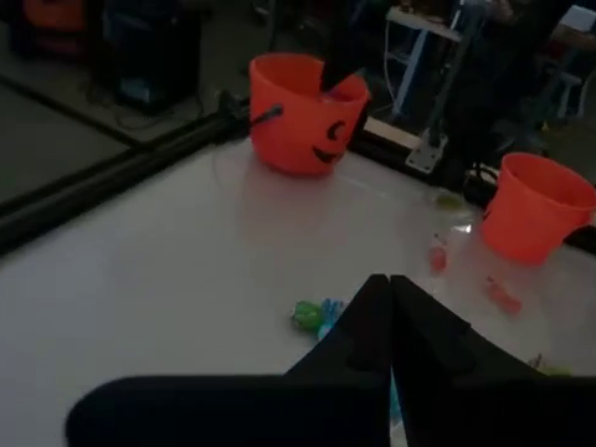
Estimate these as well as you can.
For the TCP to aim directly at the green candy at (308, 320), the required in-plane correction is 0.058 metres to the left and 0.166 metres down.
Only counting the approach direction, the green candy at (308, 320) is forward of the fingertip plane by 0.244 metres.
